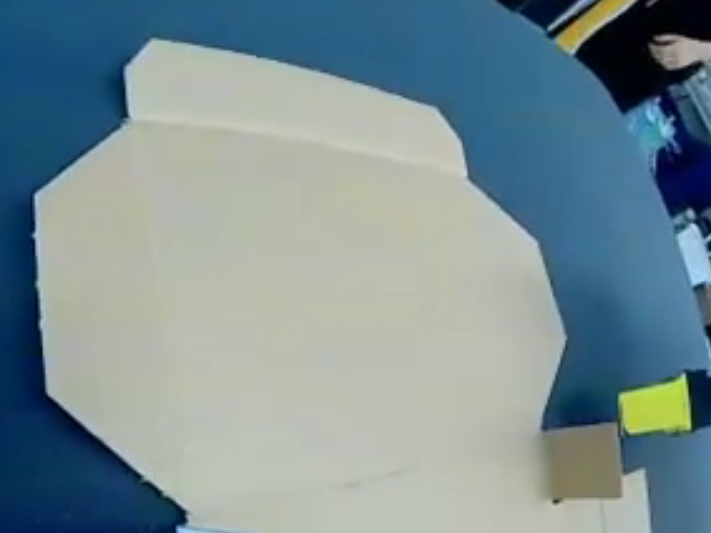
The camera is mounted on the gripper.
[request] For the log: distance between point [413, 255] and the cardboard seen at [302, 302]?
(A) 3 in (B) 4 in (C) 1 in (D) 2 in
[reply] (A) 3 in
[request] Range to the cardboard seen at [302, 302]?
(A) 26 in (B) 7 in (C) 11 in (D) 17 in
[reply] (B) 7 in
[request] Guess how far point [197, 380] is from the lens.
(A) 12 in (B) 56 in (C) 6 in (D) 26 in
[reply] (C) 6 in
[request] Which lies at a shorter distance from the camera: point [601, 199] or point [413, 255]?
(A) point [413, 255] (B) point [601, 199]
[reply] (A) point [413, 255]
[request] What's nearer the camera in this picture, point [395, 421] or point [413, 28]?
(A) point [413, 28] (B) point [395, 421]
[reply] (B) point [395, 421]
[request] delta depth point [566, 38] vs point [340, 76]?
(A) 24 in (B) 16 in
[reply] (A) 24 in
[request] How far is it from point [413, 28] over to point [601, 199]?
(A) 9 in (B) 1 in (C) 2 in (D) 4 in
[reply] (A) 9 in
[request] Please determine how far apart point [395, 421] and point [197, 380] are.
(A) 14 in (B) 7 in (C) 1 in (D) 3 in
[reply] (D) 3 in
